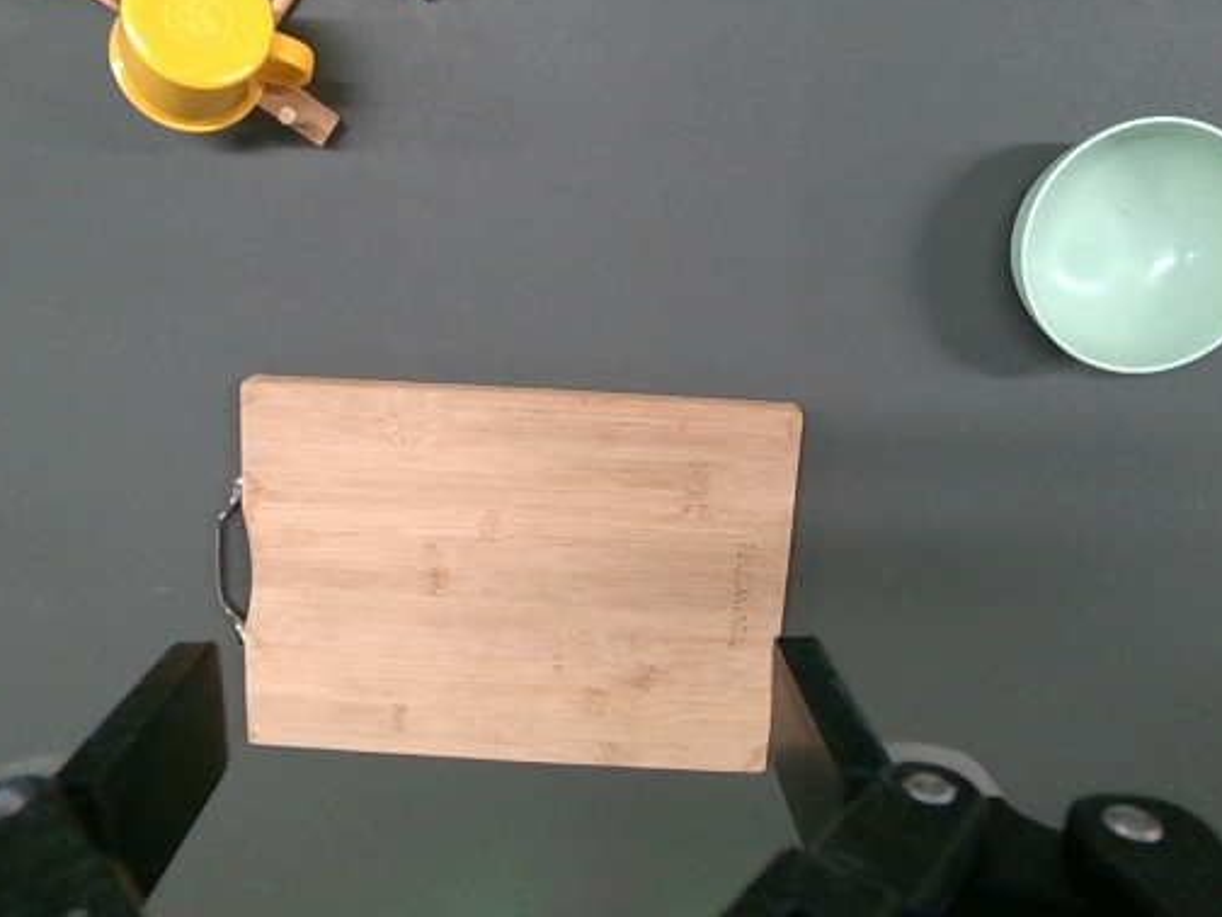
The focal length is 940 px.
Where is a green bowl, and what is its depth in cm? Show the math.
Location: (1148, 231)
Edges: (1081, 143), (1215, 345)
Span in the image = √((1215 - 1081)² + (345 - 143)²) = 242 px
Physical span ≈ 12.8 cm
Distance = focal length × physical span / span in the image = 940 × 12.8 / 242 = 49.7 cm
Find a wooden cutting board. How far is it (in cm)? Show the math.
Location: (500, 571)
Edges: (253, 560), (783, 589)
Span in the image = √((783 - 253)² + (589 - 560)²) = 531 px
Physical span ≈ 32.2 cm
Distance = focal length × physical span / span in the image = 940 × 32.2 / 531 = 57.0 cm
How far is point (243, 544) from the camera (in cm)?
57.9
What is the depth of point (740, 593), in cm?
56.6
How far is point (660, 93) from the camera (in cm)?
52.8
